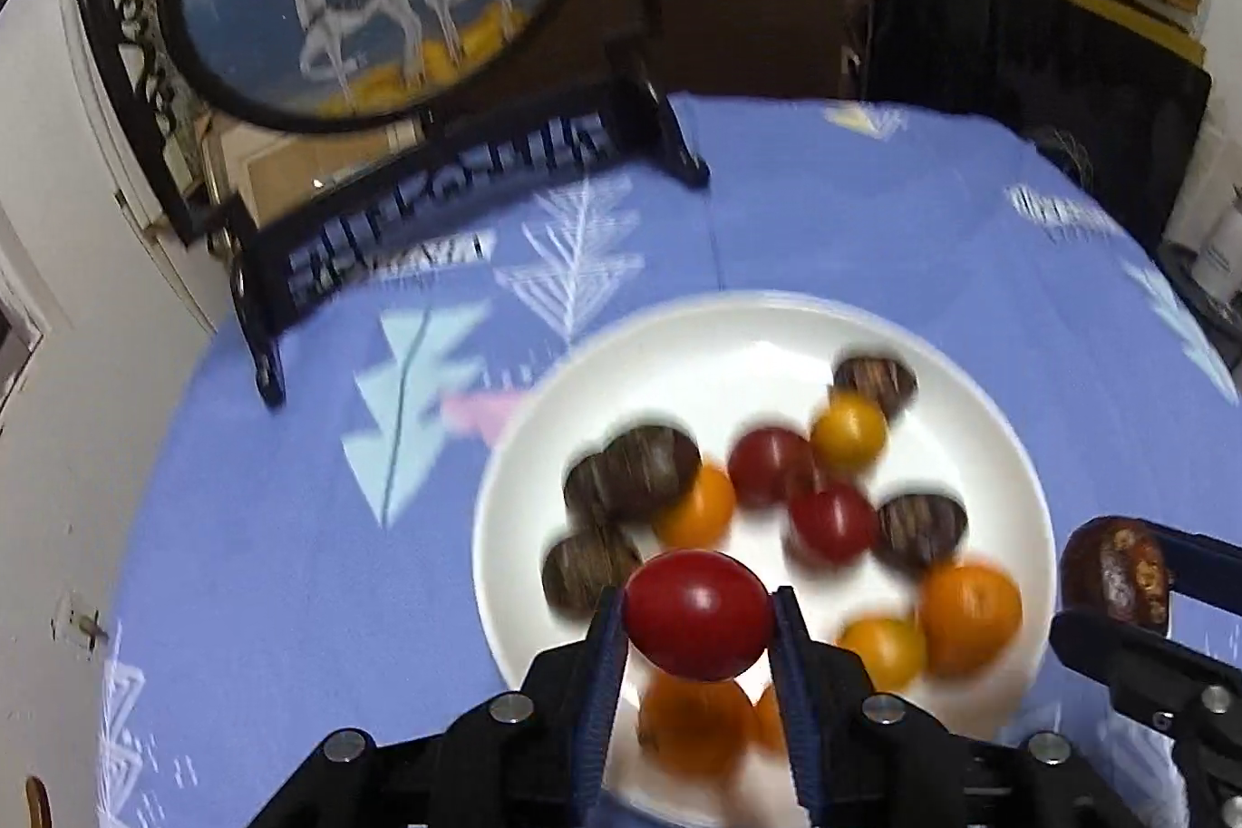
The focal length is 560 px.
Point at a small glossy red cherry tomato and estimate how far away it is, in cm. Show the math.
Position in the image: (830, 522)
Opposite edges: (784, 544), (873, 511)
Apparent size = √((873 − 784)² + (544 − 511)²) = 95 px
True size ≈ 3.9 cm
Distance = focal length × true size ÷ apparent size = 560 × 3.9 ÷ 95 = 23.0 cm
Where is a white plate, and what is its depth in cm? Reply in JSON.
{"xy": [714, 363], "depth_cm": 29.4}
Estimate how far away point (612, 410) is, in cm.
27.6
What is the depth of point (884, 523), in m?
0.230
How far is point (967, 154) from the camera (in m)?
0.466
